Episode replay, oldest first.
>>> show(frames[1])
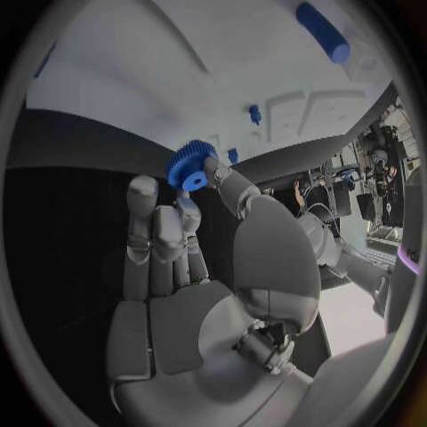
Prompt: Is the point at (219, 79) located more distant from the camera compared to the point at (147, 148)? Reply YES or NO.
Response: NO

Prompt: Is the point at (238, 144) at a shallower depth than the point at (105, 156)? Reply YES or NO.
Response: NO

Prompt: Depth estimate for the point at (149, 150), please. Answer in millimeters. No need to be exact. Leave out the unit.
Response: 190

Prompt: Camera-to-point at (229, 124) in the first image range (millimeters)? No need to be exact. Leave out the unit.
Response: 163

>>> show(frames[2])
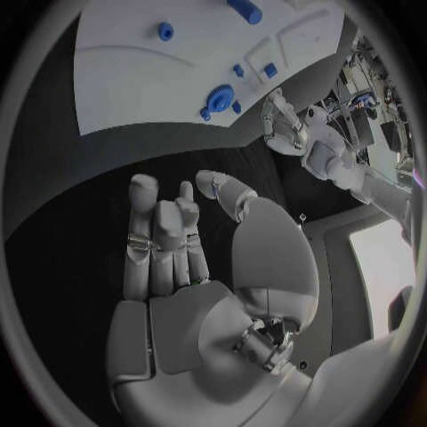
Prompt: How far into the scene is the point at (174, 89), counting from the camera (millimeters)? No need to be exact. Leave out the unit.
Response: 144

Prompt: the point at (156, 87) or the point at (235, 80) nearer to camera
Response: point at (156, 87)

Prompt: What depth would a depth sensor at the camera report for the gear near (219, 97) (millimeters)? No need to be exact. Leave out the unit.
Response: 192

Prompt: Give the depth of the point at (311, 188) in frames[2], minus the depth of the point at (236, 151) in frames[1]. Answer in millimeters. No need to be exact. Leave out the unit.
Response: 2103

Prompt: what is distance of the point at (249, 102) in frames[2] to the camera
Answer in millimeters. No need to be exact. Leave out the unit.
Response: 274

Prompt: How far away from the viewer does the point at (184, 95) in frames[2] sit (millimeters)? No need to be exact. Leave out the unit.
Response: 167

